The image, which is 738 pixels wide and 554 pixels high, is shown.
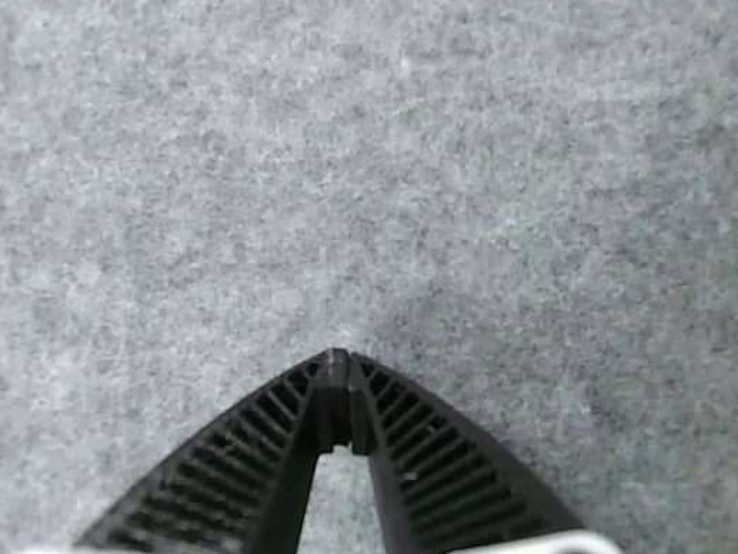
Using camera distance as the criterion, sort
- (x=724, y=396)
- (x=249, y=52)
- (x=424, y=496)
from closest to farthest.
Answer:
1. (x=424, y=496)
2. (x=724, y=396)
3. (x=249, y=52)

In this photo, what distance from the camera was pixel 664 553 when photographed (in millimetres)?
122

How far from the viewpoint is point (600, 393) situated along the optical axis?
0.412 ft

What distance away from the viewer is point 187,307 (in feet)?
0.465

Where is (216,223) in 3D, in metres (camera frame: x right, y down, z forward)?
(-0.033, -0.012, 0.142)

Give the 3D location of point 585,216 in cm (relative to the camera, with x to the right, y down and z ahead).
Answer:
(4.3, -1.2, 12.7)

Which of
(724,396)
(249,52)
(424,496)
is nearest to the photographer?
(424,496)

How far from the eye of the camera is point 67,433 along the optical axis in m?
0.145

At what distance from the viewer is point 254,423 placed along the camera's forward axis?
0.107 meters

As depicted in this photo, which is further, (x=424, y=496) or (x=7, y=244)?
(x=7, y=244)

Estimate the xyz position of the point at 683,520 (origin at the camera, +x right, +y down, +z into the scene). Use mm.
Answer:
(58, 45, 122)

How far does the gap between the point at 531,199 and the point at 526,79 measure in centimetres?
2.5

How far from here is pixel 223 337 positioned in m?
0.140

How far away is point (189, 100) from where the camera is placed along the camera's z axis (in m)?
0.145

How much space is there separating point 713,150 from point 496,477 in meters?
0.078

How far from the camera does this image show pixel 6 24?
6.12 inches

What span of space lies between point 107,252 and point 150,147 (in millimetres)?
25

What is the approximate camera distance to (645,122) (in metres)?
0.126

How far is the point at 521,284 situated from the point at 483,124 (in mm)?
33

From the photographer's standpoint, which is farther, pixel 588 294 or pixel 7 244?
pixel 7 244

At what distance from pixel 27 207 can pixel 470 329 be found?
105 mm

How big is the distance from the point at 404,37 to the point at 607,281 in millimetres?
65
